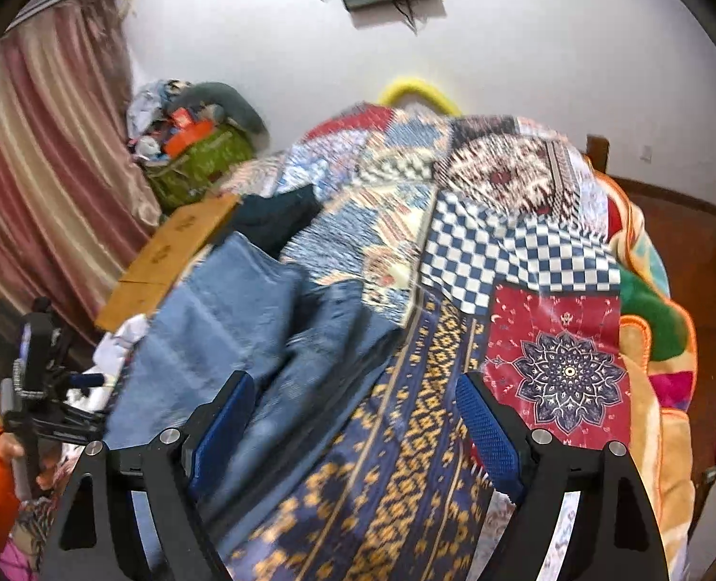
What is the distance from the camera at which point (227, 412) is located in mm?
79

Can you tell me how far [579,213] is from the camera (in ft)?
0.963

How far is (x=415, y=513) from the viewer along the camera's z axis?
5.93 inches

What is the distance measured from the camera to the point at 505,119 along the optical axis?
1.547 ft

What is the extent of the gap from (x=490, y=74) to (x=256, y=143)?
1.384m

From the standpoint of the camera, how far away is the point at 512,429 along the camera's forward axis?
70 mm

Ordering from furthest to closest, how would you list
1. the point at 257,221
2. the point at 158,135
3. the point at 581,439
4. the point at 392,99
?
the point at 158,135 → the point at 392,99 → the point at 257,221 → the point at 581,439

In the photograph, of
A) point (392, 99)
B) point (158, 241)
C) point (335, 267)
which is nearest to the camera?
point (335, 267)

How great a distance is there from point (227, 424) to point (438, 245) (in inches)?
12.16

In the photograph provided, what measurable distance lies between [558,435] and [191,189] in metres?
1.823

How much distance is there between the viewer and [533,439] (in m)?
0.064

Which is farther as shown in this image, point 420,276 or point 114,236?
point 114,236

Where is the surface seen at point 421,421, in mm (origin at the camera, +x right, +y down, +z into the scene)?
(48, 99, 204)

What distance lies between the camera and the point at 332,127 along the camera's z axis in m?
0.648

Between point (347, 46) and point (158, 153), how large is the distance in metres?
1.184

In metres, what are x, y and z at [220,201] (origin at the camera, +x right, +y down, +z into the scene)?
(-0.423, -0.278, 0.812)

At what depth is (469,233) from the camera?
332 mm

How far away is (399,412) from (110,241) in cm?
180.9

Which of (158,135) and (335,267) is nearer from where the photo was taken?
(335,267)

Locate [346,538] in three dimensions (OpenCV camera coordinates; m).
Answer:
(-0.006, 0.150, 0.131)

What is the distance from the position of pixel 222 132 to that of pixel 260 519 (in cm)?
177.3

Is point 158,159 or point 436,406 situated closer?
point 436,406

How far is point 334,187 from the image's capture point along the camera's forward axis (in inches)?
22.37
